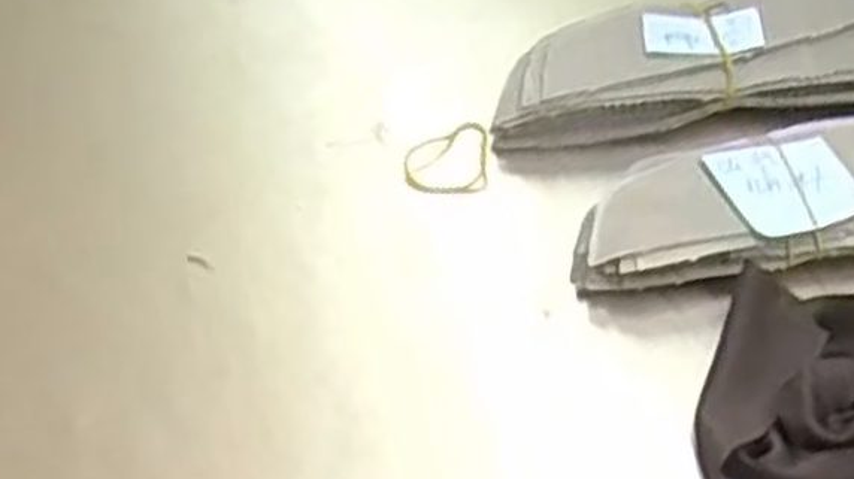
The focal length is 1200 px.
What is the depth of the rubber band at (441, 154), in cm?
54.3
